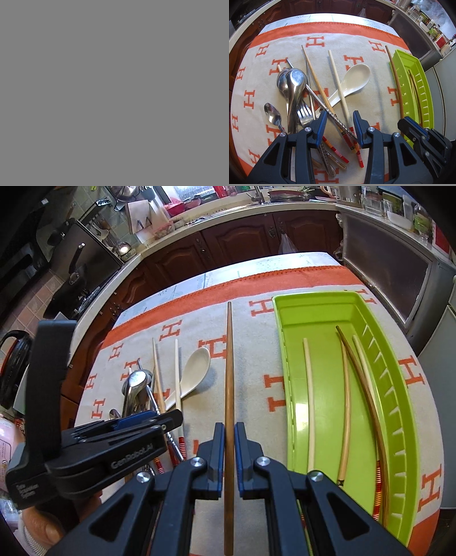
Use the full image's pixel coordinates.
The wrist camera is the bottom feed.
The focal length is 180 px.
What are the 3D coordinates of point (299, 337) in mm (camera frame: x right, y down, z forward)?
(90, -56, 203)

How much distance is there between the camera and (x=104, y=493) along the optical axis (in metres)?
0.186

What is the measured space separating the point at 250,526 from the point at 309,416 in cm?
12.4

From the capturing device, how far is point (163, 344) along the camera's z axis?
0.955 ft

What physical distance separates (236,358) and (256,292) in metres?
0.146

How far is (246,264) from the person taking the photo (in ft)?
1.179

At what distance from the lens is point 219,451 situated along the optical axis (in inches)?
3.46

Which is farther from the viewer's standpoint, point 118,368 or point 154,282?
point 154,282

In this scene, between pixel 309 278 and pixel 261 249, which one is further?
pixel 261 249

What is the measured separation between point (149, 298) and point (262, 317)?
396 mm

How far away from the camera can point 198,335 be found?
10.62 inches

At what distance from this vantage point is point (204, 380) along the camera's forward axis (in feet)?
0.728

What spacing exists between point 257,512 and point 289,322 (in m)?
0.225

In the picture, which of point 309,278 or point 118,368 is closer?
point 309,278

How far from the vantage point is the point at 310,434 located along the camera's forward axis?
0.483 ft

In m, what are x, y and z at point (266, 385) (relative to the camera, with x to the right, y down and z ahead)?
(0.042, 0.004, 0.191)

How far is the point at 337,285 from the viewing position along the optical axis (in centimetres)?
23.1
